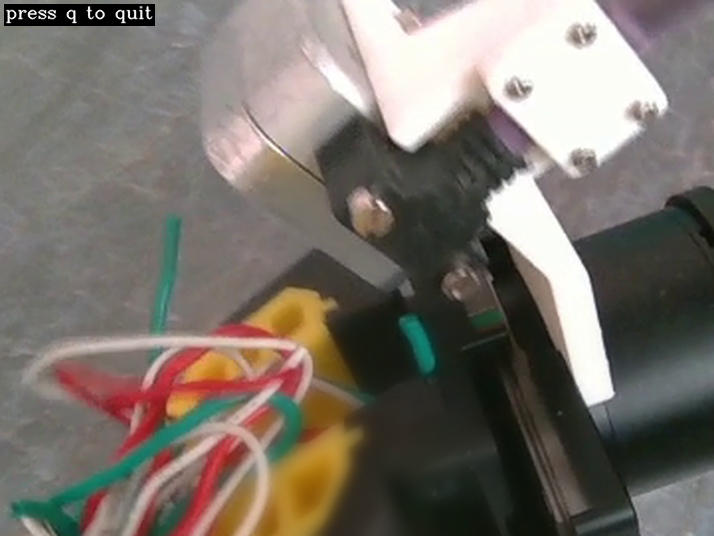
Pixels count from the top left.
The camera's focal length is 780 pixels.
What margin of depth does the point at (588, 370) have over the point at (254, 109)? 2.5 centimetres
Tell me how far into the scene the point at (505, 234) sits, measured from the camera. 12.0 centimetres
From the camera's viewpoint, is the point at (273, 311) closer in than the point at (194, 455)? no
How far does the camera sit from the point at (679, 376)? 14.2 centimetres
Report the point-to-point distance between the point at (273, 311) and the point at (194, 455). 4.2 centimetres
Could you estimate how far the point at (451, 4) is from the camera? 36.2 centimetres
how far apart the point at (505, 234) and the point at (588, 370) 3.4 centimetres
